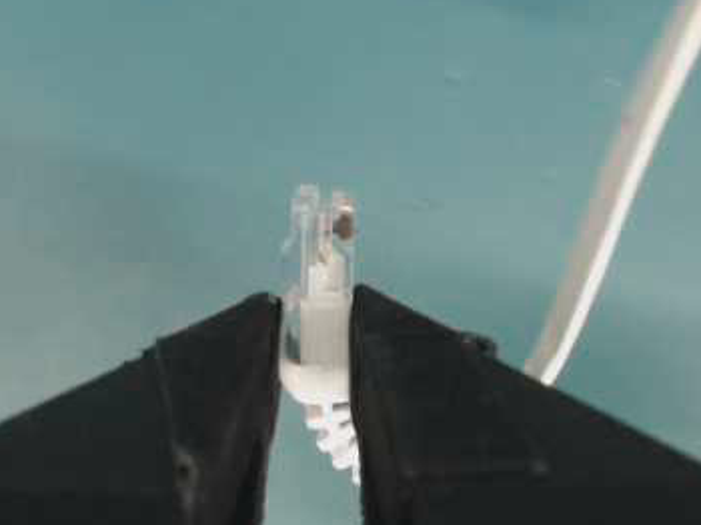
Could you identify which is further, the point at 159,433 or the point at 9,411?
the point at 9,411

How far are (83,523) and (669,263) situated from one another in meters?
0.167

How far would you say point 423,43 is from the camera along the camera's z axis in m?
0.229

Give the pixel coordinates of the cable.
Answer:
[653, 113]

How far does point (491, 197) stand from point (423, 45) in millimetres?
30

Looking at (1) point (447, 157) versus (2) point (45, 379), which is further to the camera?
(2) point (45, 379)

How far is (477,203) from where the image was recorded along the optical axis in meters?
0.235

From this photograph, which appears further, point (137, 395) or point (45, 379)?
point (45, 379)

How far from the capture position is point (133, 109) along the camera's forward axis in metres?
0.247

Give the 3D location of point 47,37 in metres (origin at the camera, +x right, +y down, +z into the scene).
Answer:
(-0.058, -0.043, 0.247)

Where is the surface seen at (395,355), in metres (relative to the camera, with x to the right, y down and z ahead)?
(0.004, 0.008, 0.118)

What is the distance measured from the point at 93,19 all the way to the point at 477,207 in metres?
0.080

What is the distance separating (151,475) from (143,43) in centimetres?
16.7

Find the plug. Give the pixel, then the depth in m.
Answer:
(323, 273), 0.158 m

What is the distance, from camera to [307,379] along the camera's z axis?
159 mm

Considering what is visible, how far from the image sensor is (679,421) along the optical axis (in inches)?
9.35

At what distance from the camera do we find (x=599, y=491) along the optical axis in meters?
0.086

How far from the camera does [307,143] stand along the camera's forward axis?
9.46 inches

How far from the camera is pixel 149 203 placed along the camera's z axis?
0.826ft
